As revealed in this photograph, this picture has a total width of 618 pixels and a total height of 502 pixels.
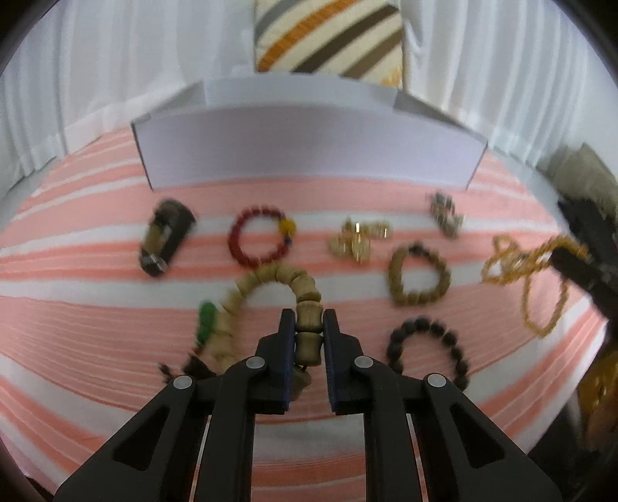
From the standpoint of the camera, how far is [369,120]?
23.3 centimetres

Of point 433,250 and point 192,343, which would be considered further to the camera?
point 433,250

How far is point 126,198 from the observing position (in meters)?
0.244

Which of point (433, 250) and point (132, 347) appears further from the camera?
point (433, 250)

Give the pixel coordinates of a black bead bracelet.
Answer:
(429,353)

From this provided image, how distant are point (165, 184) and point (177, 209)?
0.106 meters

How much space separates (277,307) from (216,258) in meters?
0.071

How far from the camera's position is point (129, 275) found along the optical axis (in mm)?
172

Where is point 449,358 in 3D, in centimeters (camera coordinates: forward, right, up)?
(14.9, 11.1, -8.0)

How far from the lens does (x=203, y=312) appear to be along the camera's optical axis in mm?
159

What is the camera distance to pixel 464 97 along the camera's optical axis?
0.499 m

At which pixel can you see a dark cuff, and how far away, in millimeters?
(167,245), 172 millimeters

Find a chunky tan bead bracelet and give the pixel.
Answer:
(278, 278)

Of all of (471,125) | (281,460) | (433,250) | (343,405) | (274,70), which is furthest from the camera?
(471,125)

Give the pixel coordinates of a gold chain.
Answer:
[357,239]

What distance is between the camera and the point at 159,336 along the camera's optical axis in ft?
0.471

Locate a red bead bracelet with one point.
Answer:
[259,241]

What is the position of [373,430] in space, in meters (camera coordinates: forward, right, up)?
(0.049, 0.018, -0.046)

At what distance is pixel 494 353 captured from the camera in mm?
150

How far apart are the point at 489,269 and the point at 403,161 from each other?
177mm

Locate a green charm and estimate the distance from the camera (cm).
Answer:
[207,315], 15.8 cm

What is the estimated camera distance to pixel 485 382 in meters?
0.133

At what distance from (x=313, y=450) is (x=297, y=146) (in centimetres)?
28.0
